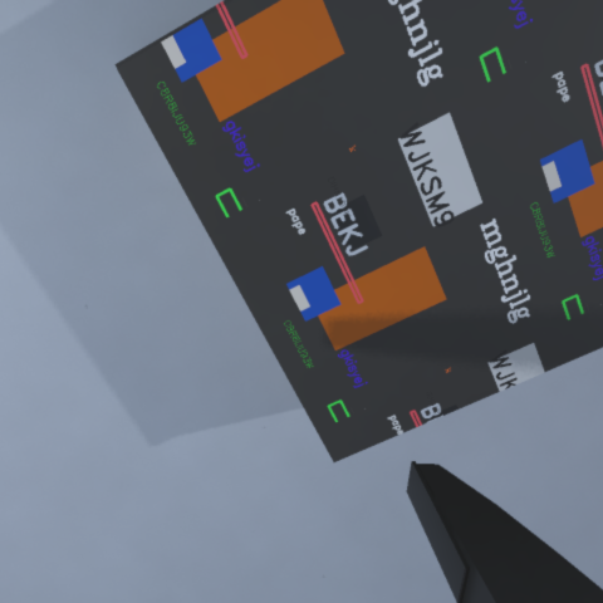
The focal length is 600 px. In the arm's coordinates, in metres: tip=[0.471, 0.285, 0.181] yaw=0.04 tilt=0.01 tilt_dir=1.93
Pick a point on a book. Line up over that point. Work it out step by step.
Book: at (455, 184)
Where the gripper would land: (202, 289)
Gap right in the picture ≈ 0.068 m
Gap up in the picture ≈ 0.042 m
Picture right, in the arm's axes = (cos(yaw), sin(yaw)) = (cos(0.04), sin(0.04)) = (0.999, 0.040)
Picture up, in the arm's axes = (-sin(yaw), cos(yaw)) = (-0.040, 0.999)
Move = gap right × picture right + gap up × picture up = 0.068 × (0.999, 0.040) + 0.042 × (-0.040, 0.999) = (0.066, 0.045) m
New position = tip + move = (0.471, 0.285) + (0.066, 0.045) = (0.537, 0.330) m
Length of the move = √(0.066² + 0.045²) = 0.080 m
Lined up before the move (within 0.02 m)? 0.080 ≥ 0.02, so no
